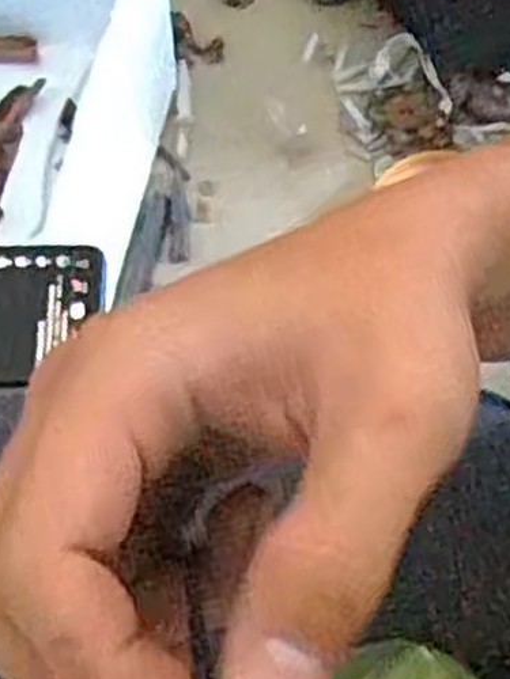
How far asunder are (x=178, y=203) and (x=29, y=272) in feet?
0.62

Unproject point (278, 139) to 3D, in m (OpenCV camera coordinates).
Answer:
(0.016, -0.142, 0.722)

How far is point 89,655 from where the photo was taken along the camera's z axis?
17.6 cm

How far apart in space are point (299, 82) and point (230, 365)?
1.896ft

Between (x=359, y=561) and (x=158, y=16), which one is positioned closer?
(x=359, y=561)

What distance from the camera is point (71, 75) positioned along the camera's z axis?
0.70m

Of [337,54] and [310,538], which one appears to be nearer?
[310,538]

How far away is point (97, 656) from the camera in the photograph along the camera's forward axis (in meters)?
0.18

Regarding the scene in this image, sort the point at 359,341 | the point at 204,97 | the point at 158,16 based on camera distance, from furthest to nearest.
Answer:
the point at 204,97 → the point at 158,16 → the point at 359,341

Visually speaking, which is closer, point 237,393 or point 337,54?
point 237,393

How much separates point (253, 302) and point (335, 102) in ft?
1.80

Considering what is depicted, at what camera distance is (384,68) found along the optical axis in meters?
0.74

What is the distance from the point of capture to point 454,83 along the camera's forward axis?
0.72 m

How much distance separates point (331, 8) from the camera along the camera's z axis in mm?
761

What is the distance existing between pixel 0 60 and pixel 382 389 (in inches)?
23.70

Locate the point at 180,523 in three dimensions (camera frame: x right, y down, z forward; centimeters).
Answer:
(-1.7, 4.2, 23.2)

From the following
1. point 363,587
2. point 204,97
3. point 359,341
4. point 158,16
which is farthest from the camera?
point 204,97

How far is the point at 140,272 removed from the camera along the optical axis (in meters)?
0.68

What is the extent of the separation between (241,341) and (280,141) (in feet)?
1.78

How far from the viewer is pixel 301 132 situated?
28.41 inches

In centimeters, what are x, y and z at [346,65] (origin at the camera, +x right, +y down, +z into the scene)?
(6.7, -20.1, 74.5)

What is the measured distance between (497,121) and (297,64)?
0.15m

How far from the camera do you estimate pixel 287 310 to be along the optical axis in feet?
0.68
